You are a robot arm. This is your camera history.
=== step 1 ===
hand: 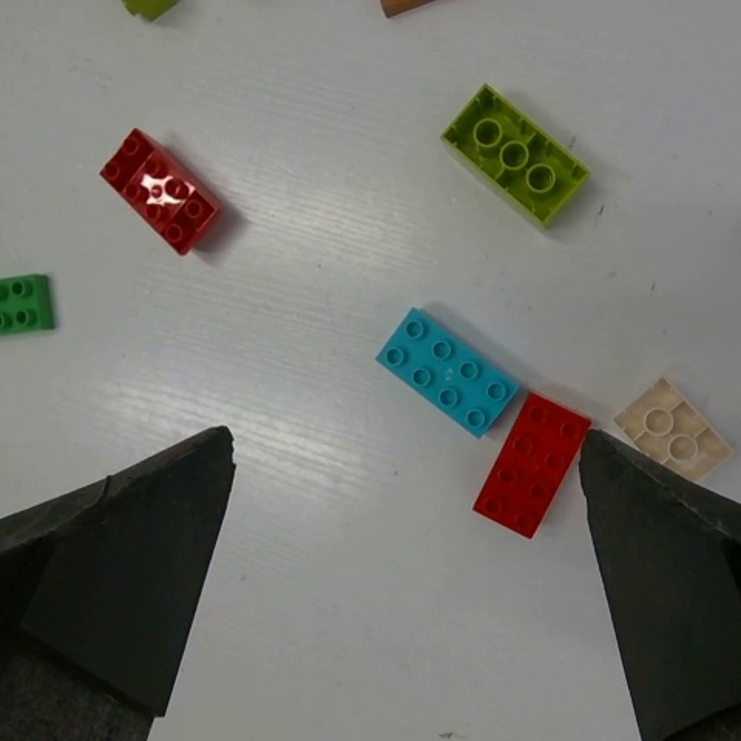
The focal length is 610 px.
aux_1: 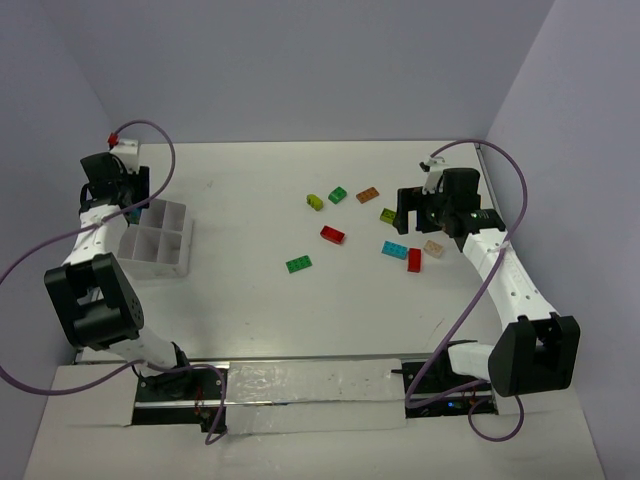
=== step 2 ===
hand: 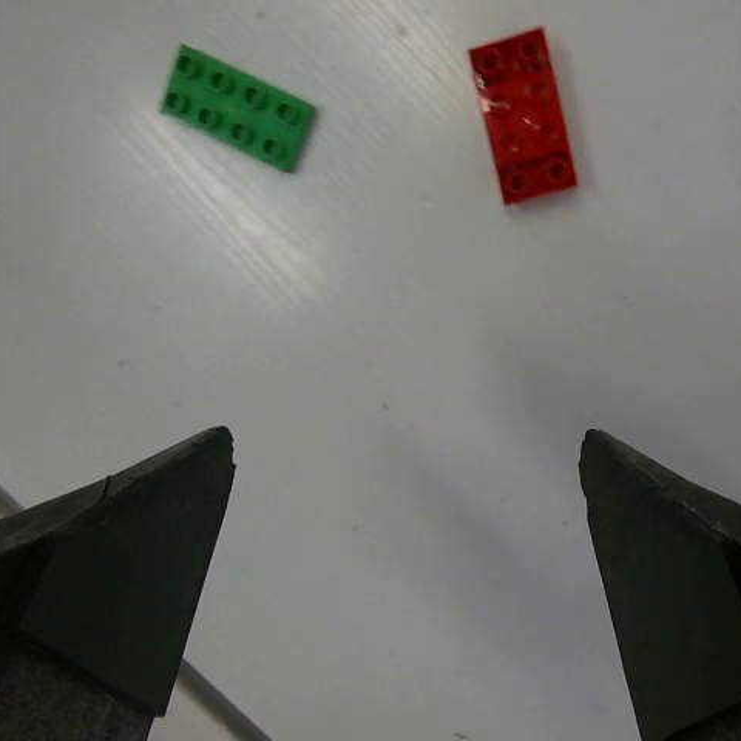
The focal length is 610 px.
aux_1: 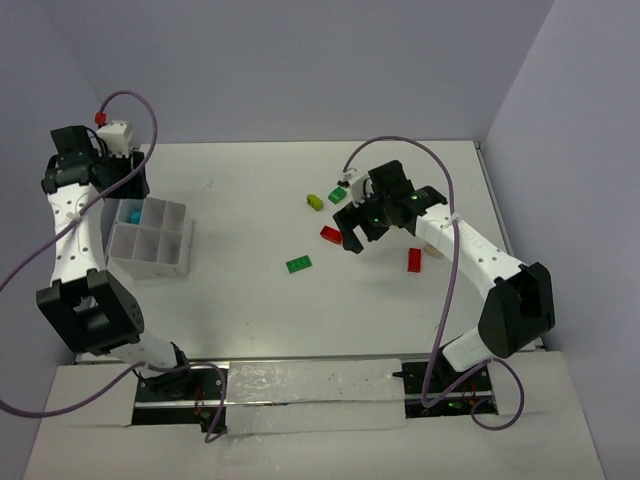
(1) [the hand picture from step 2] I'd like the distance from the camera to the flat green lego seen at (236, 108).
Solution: Maybe 266 millimetres.
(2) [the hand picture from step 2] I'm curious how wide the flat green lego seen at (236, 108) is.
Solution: About 31 millimetres across.
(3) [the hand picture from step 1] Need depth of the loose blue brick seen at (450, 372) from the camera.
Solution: Looks like 286 millimetres.
